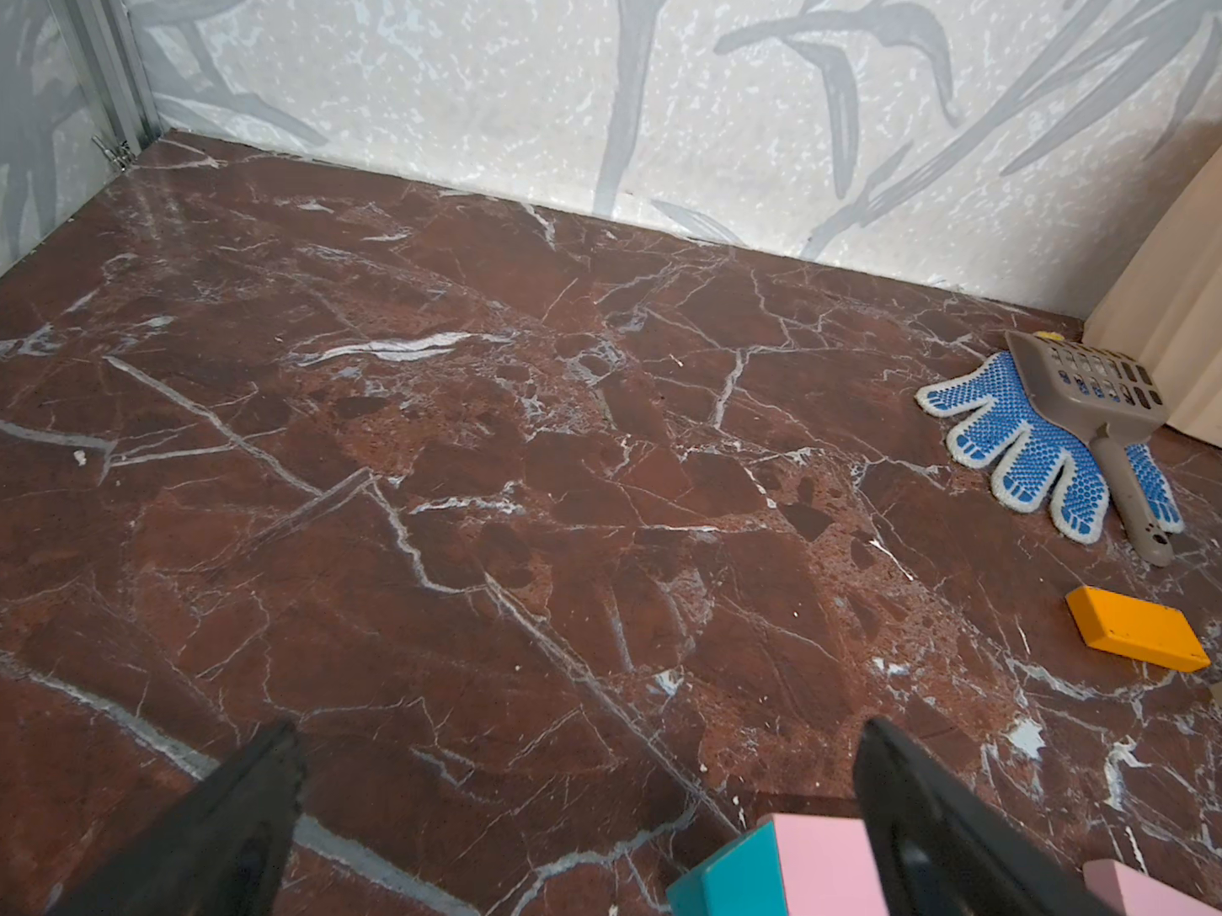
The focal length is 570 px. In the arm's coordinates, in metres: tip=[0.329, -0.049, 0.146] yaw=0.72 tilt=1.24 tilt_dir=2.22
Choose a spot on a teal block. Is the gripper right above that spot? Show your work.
Teal block: pixel (727, 890)
Going straight down, the gripper lands at: (496, 884)
Offset right in the picture ≈ 0.068 m
Offset up in the picture ≈ -0.005 m
Picture right, in the arm's axes = (cos(yaw), sin(yaw)) = (cos(0.72), sin(0.72)) = (0.752, 0.659)
Picture up, in the arm's axes = (-sin(yaw), cos(yaw)) = (-0.659, 0.752)
Move = offset right × picture right + offset up × picture up = 0.068 × (0.752, 0.659) + (-0.005) × (-0.659, 0.752) = (0.054, 0.041) m
New position = tip + move = (0.329, -0.049) + (0.054, 0.041) = (0.383, -0.008) m
Distance to move = √(0.054² + 0.041²) = 0.068 m
Lined up (within 0.02 m)? 0.068 ≥ 0.02, so no
